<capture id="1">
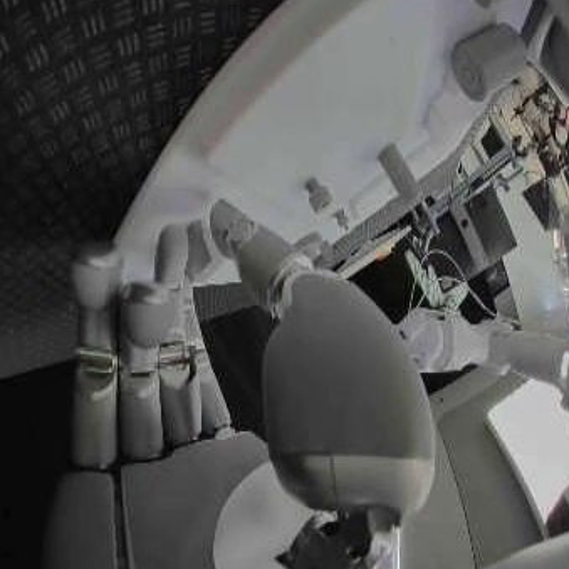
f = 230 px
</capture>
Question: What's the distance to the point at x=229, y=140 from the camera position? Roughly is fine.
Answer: Approximately 7 centimetres

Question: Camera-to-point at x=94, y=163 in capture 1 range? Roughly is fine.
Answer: Approximately 6 centimetres

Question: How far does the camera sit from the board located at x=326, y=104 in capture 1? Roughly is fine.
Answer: Approximately 9 centimetres

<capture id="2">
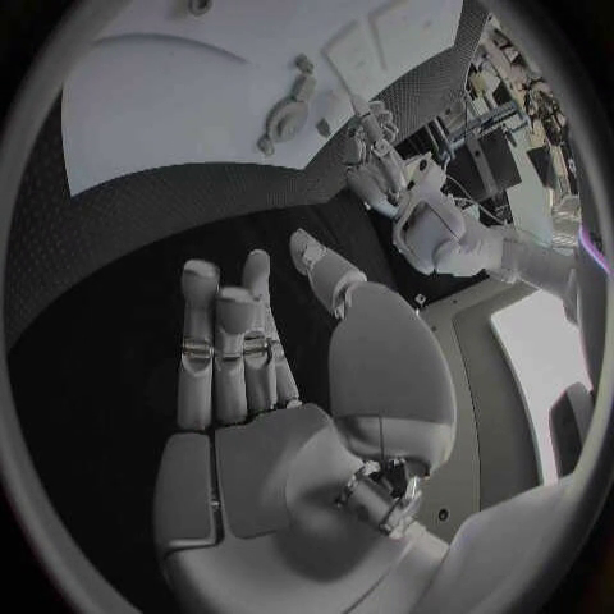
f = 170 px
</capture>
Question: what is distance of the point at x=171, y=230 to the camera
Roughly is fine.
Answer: Approximately 22 centimetres

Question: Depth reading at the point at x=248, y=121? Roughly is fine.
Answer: Approximately 15 centimetres

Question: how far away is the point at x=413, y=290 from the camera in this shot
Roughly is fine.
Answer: Approximately 279 centimetres

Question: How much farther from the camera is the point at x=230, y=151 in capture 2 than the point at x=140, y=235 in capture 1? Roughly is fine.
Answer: 8 centimetres

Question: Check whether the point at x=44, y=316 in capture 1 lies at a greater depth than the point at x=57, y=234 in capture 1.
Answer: Yep

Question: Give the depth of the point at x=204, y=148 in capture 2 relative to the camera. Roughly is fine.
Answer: Approximately 15 centimetres

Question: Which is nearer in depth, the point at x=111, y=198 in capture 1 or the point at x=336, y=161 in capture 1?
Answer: The point at x=111, y=198 in capture 1

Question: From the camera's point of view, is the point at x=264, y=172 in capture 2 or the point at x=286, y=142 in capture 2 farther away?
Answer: The point at x=264, y=172 in capture 2

